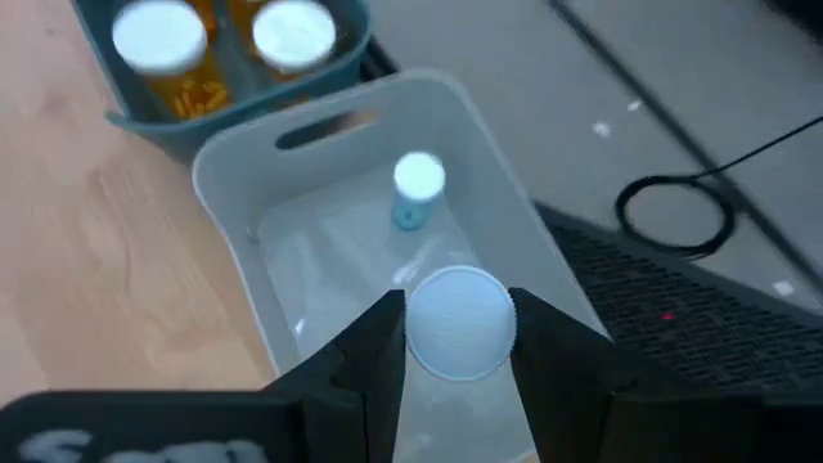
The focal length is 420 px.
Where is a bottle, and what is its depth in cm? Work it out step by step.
Location: (158, 31)
Endpoints: (136, 70), (207, 44)
Size in the image = √((207 - 136)² + (70 - 44)²) = 76 px
True size ≈ 3.8 cm
Distance = focal length · true size / size in the image = 420 · 3.8 / 76 = 21.0 cm
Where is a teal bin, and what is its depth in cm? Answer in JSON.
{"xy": [261, 95], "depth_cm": 20.2}
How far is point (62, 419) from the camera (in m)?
0.036
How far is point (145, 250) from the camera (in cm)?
25.0
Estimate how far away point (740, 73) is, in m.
1.475
